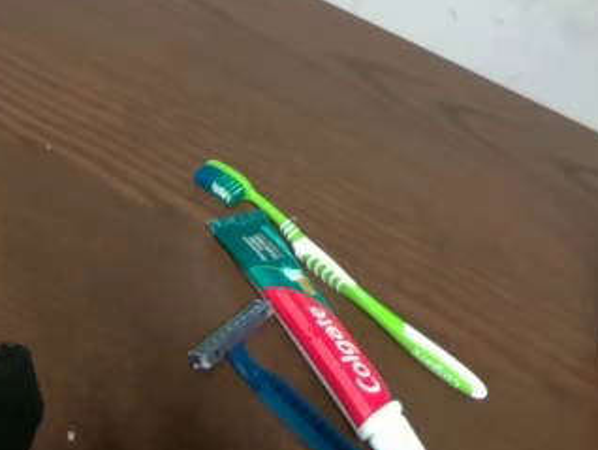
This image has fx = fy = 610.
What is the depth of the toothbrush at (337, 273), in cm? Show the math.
Real size ~ 18.3 cm
Edges: (204, 166), (485, 392)
Apparent size = sqrt((485 - 204)**2 + (392 - 166)**2) = 361 px
Depth = focal length * real size / apparent size = 610 * 18.3 / 361 = 30.9 cm
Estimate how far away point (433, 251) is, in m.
0.369
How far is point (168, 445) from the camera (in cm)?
22.5
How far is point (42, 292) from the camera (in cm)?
25.3
